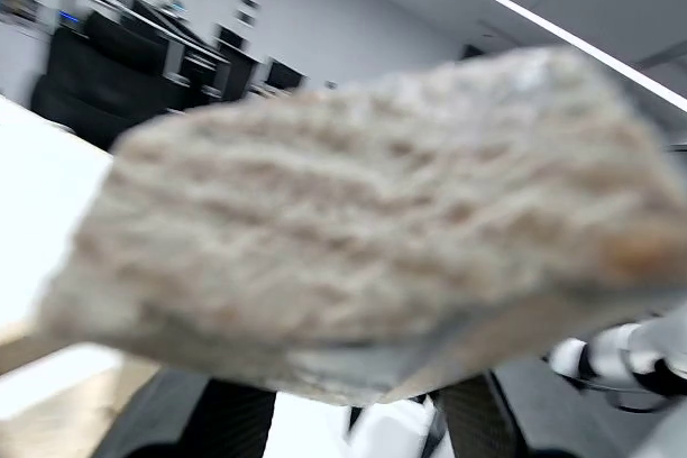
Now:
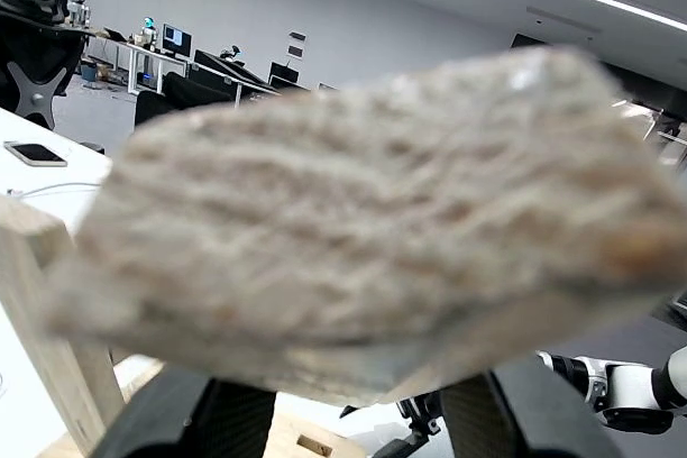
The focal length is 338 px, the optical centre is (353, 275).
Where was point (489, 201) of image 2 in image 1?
moved
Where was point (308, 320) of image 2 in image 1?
moved
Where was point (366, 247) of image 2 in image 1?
moved
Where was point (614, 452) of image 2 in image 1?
on the gripper
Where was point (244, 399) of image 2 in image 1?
on the gripper
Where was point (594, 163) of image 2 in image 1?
moved
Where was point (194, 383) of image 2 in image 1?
on the gripper
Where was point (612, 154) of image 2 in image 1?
moved
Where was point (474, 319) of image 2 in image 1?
on the gripper
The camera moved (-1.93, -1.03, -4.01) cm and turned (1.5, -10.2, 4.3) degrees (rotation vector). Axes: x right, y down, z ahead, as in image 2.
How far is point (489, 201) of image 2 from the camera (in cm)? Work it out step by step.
In image 1: it moved, so can't triangulate
Depth by eye ≈ 4.0 cm
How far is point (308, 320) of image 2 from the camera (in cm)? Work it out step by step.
In image 1: it moved, so can't triangulate
Depth by eye ≈ 4.0 cm
